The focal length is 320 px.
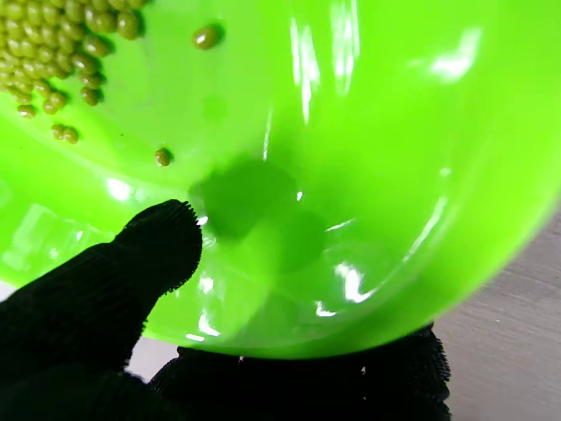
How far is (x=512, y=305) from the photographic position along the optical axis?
0.450 ft

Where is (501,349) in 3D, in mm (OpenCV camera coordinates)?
(111, 70, 170)

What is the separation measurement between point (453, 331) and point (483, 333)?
0.012 metres

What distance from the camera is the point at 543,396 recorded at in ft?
0.665

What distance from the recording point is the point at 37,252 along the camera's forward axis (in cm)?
11.4

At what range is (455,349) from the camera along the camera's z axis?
0.183 m

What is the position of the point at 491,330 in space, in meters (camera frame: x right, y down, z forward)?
(0.097, 0.056, 0.157)

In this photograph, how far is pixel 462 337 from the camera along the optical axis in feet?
0.557

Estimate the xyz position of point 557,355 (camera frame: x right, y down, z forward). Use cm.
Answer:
(13.0, 6.9, 16.0)

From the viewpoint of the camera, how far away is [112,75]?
0.264 feet

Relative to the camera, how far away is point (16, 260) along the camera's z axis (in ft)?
0.367

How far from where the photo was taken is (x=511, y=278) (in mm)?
124

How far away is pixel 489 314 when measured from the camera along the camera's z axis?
14.6cm
